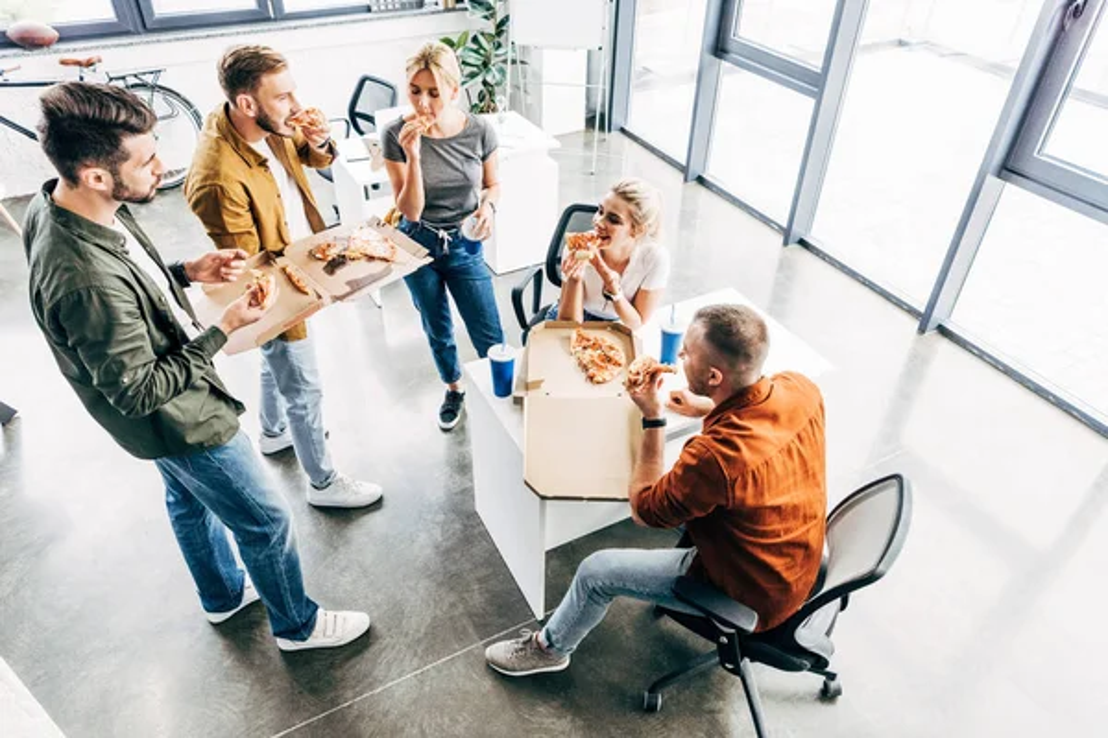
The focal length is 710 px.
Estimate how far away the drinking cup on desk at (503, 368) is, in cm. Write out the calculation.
Endpoints: (499, 343), (508, 397)
True size: about 17.6 cm
Size in the image = sqrt((508 - 499)^2 + (397 - 343)^2) = 55 px
Depth = focal length * true size / size in the image = 710 * 17.6 / 55 = 227.2 cm
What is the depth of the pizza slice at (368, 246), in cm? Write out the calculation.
Endpoints: (347, 240), (397, 249)
True size: about 20.2 cm
Size in the image = sqrt((397 - 347)^2 + (249 - 240)^2) = 51 px
Depth = focal length * true size / size in the image = 710 * 20.2 / 51 = 281.2 cm
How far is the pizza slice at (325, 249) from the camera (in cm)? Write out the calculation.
Endpoints: (312, 257), (339, 246)
True size: about 11.4 cm
Size in the image = sqrt((339 - 312)^2 + (257 - 246)^2) = 29 px
Depth = focal length * true size / size in the image = 710 * 11.4 / 29 = 279.1 cm
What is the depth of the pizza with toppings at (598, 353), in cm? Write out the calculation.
Endpoints: (571, 354), (625, 354)
True size: about 18.0 cm
Size in the image = 625 - 571 = 54 px
Depth = focal length * true size / size in the image = 710 * 18.0 / 54 = 236.7 cm
